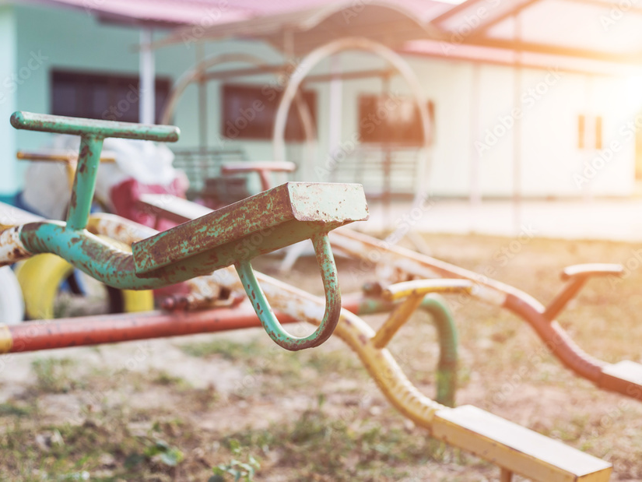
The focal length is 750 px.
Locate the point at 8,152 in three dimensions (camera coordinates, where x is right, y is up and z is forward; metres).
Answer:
(-4.44, 1.26, 10.65)

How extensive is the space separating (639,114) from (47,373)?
17.2 metres

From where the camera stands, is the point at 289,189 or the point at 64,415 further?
the point at 64,415

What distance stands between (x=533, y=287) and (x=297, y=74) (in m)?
2.52

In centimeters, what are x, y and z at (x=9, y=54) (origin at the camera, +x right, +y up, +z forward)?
(-434, 259, 1043)

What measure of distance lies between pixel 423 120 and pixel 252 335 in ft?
11.8

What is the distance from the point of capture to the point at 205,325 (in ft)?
6.71

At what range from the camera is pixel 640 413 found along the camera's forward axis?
291 centimetres

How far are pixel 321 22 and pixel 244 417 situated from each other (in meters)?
5.31

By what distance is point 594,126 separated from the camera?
17.2 meters

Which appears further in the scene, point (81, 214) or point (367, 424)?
point (367, 424)

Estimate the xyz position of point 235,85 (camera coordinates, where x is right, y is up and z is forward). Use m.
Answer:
(-1.48, 2.69, 13.00)

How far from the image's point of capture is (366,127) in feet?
49.4

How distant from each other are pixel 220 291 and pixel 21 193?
118 inches

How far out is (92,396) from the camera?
296 cm

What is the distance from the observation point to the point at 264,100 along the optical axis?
1350 cm

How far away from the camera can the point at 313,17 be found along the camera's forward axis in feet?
20.3

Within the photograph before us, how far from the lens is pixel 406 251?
2645 mm

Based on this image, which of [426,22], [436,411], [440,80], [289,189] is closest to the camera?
[289,189]

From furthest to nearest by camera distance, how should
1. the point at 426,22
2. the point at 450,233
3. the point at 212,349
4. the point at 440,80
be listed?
the point at 440,80 → the point at 450,233 → the point at 426,22 → the point at 212,349

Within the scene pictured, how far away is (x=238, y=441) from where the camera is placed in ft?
8.28

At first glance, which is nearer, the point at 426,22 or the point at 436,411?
the point at 436,411

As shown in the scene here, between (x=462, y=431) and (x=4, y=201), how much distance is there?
9937 mm
